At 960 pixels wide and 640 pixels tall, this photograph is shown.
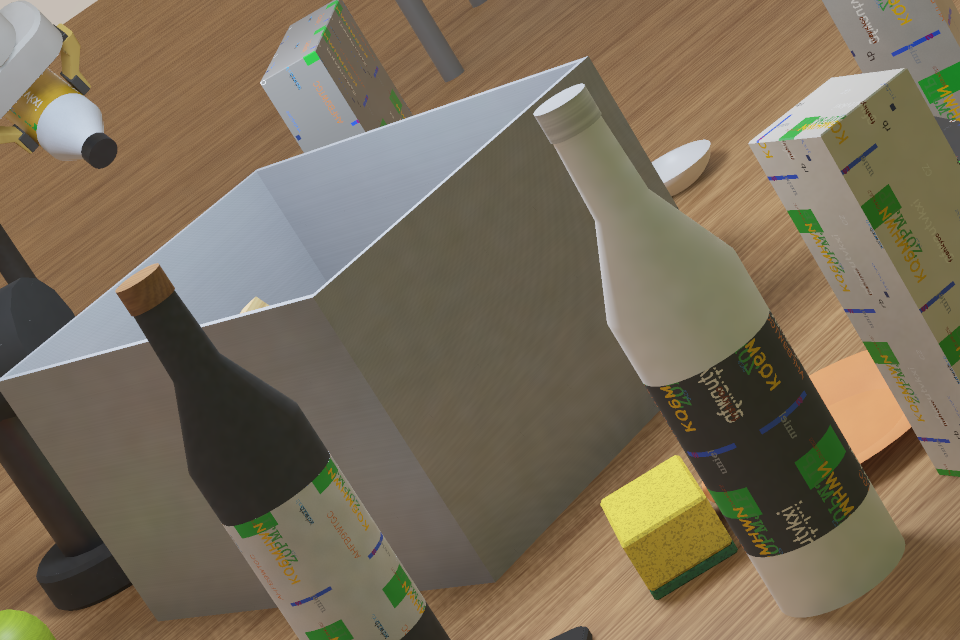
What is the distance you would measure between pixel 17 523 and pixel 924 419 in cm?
124.8

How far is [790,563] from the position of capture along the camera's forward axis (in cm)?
137.3

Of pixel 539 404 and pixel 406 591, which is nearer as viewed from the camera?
pixel 406 591

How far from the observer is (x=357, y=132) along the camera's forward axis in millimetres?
2095

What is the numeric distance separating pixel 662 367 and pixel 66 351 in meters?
0.734

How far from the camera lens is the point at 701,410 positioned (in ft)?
4.419

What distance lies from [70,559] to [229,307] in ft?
0.826

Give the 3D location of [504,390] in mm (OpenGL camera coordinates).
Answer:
(16, -45, -1703)

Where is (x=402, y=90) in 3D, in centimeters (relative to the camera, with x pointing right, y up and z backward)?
(-9.8, 28.9, -332.6)

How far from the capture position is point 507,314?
171.5cm

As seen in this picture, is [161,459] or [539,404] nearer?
[539,404]

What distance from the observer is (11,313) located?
204.9 cm

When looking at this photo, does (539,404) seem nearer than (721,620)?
No

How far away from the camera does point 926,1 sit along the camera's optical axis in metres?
1.801

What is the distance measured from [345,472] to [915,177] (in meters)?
0.498

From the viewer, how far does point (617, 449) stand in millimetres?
1758

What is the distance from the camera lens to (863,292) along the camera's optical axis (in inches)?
54.94
